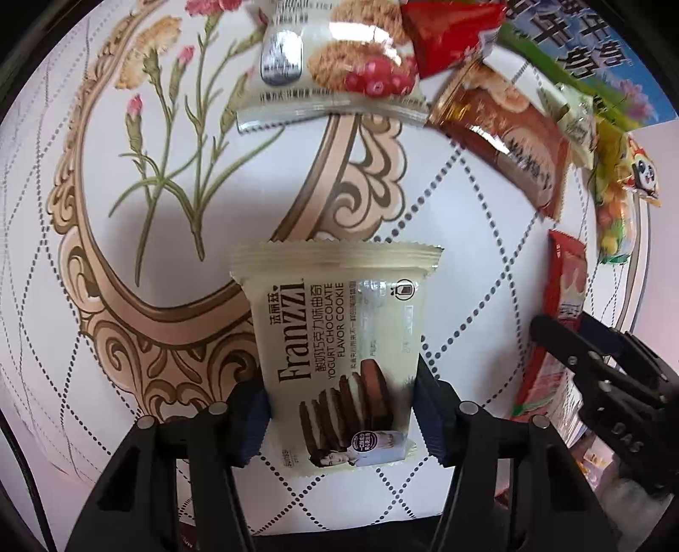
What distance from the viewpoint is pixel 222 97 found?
0.093m

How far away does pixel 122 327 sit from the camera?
9.9cm

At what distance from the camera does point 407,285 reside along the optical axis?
91 millimetres

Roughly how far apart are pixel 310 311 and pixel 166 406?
0.107m

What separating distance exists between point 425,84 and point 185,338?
0.182 m

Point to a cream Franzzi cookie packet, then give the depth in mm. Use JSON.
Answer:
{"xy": [340, 360], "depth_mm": 93}

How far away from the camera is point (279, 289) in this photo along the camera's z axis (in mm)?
85

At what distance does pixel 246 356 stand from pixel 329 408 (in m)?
0.048

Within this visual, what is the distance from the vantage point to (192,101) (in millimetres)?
90

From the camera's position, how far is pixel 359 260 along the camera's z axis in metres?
0.087

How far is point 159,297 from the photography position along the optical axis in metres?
0.102

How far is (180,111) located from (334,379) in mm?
149

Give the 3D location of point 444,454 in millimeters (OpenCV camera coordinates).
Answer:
(32, 53, 64)

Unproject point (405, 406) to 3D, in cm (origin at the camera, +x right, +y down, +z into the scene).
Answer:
(2.7, 5.2, 10.1)

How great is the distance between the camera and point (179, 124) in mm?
91
